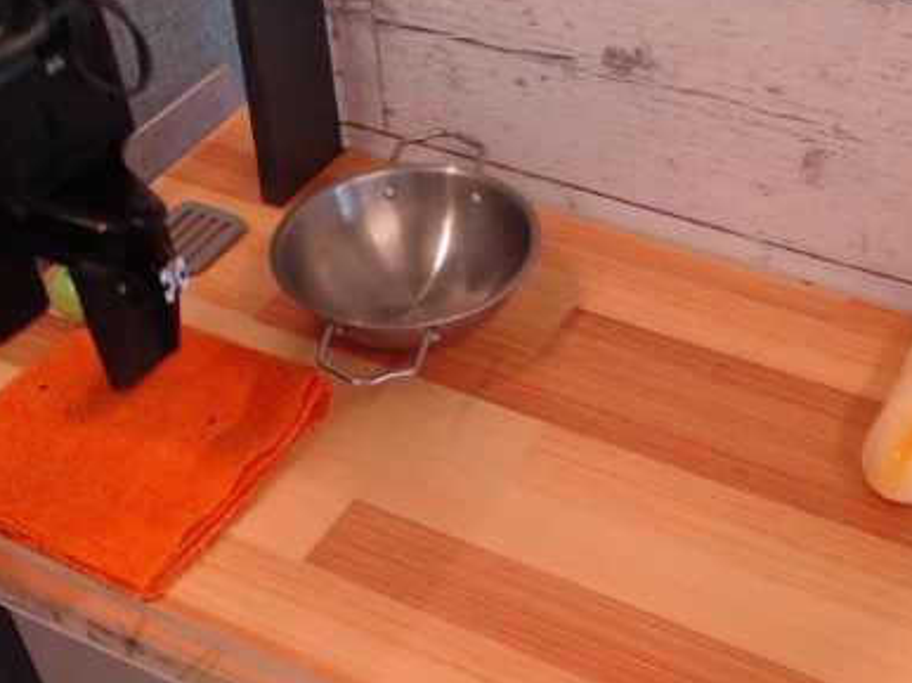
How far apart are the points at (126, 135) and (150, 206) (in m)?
0.043
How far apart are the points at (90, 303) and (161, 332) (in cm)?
3.2
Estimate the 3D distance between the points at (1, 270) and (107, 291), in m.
0.069
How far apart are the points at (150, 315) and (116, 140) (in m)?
0.053
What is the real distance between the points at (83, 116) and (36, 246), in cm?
4.3
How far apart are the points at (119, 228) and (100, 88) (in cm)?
4.2
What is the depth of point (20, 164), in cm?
40.0
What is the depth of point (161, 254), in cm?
41.2
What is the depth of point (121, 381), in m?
0.443
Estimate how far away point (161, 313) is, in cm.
44.6
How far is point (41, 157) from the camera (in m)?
0.405
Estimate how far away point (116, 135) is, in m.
0.429
